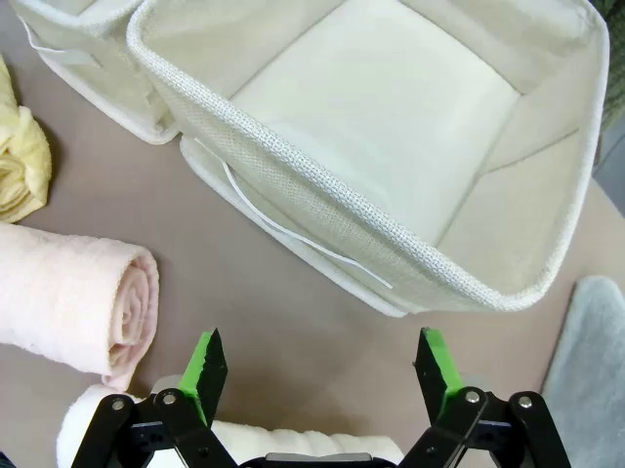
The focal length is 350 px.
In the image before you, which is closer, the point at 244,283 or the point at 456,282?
the point at 456,282

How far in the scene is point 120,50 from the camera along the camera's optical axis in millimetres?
138

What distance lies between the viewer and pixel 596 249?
0.968 feet

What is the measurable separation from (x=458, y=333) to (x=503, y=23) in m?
0.281

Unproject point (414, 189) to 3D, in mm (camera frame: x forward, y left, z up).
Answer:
(271, -80, 43)

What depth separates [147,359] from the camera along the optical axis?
22.9cm

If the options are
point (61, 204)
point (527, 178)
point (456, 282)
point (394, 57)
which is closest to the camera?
point (456, 282)

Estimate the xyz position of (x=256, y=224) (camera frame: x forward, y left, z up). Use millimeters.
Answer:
(254, 41, 13)

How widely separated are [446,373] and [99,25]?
0.206 meters

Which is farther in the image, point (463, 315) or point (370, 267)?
point (463, 315)

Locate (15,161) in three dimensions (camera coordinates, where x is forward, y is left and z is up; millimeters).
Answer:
(190, 221, 61)

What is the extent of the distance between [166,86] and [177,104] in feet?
0.049

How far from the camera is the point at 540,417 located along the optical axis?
7.9cm

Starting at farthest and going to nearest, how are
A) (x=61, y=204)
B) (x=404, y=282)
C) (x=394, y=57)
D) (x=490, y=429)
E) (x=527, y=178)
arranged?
(x=394, y=57) → (x=61, y=204) → (x=527, y=178) → (x=404, y=282) → (x=490, y=429)

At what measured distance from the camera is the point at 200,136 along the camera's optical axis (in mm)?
162

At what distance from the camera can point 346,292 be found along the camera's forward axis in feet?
0.836

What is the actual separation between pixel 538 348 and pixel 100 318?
341mm

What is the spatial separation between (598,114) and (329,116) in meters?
0.198

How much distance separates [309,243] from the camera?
0.673ft

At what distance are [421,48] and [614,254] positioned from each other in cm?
31.3

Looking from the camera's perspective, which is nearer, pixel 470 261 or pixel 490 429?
pixel 490 429

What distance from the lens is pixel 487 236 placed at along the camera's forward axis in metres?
0.196

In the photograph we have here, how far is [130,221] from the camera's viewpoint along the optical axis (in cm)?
24.2
